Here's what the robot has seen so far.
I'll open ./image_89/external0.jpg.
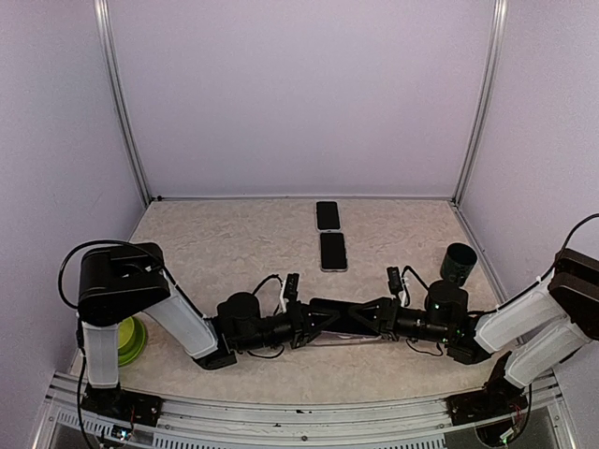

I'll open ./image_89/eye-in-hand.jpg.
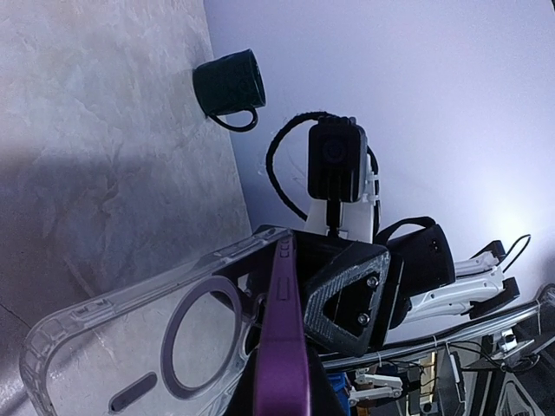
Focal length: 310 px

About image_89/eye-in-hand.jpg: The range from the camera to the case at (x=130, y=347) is 16.0 centimetres.
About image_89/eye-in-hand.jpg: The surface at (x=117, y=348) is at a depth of 14.8 centimetres.
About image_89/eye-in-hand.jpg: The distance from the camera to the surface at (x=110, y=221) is 18.1 centimetres.
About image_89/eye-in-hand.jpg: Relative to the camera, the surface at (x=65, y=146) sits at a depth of 14.7 centimetres.
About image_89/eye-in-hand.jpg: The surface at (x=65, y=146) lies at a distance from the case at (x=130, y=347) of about 12.7 centimetres.
